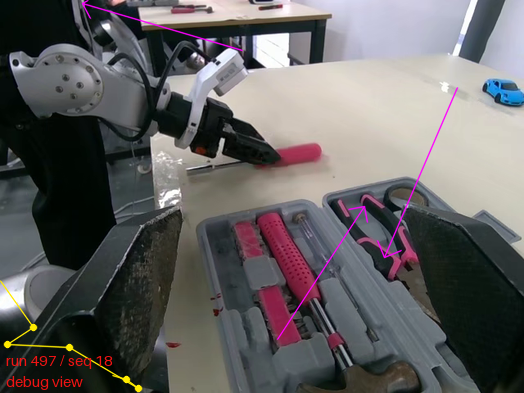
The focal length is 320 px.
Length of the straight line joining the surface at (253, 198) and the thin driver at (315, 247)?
Approx. 103 mm.
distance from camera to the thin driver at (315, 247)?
Approx. 282 mm.
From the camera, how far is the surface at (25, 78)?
Approx. 278 mm.
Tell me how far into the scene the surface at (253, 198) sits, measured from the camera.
Approx. 357 mm.
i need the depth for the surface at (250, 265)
Approx. 262 mm.
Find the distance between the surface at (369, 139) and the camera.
Approx. 464 mm.
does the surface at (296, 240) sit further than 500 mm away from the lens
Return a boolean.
False
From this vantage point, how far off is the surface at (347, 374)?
Approx. 196 mm.
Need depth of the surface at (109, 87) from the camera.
Approx. 306 mm.
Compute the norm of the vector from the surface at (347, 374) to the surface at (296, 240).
Approx. 120 mm.
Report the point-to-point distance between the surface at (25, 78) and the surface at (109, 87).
Approx. 67 mm.
